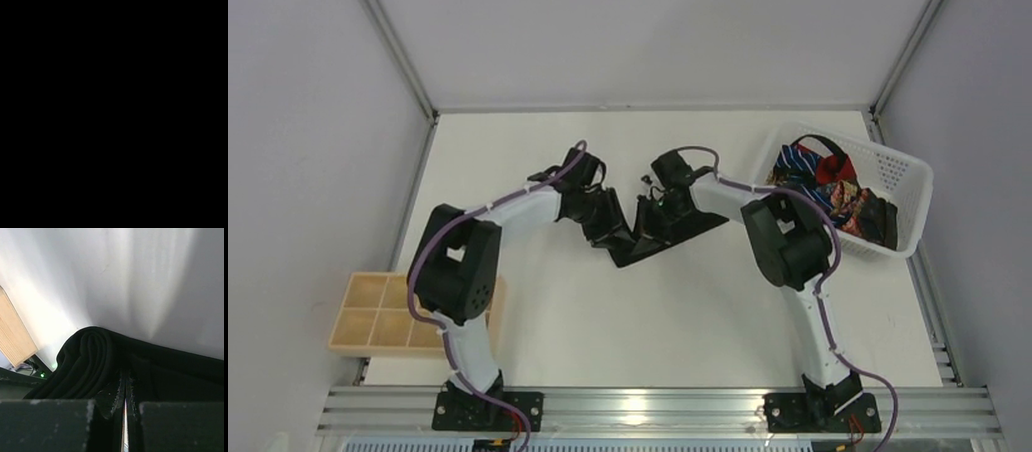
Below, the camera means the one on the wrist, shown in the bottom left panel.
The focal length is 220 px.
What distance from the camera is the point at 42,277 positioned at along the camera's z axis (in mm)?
177

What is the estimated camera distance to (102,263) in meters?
0.102

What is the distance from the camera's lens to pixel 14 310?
361 mm

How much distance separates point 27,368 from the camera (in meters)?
0.547

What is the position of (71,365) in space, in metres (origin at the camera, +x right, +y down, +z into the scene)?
(-0.026, 0.016, 0.143)

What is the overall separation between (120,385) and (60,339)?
0.164 meters

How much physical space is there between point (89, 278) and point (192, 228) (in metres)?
0.069

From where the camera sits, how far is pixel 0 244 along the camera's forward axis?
20.9cm

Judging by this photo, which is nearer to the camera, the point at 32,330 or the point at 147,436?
the point at 147,436

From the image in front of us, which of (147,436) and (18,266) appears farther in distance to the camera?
(18,266)

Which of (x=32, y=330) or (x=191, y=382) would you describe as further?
(x=32, y=330)

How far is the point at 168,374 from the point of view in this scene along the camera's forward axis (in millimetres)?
107

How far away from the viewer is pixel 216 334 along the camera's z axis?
75 mm

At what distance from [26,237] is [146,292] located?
0.110 m

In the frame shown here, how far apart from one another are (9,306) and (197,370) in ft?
1.081

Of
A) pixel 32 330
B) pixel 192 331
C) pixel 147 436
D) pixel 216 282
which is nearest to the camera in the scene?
pixel 147 436

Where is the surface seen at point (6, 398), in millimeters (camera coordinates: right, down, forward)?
(-64, 35, 138)

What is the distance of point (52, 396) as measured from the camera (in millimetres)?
128

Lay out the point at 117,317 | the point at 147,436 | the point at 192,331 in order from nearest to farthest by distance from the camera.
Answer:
1. the point at 147,436
2. the point at 192,331
3. the point at 117,317

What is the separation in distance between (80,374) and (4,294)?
0.850 ft

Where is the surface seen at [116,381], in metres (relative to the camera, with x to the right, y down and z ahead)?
(0.002, 0.022, 0.117)

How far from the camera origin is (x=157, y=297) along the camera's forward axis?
0.087 meters

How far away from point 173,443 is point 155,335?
7.8cm
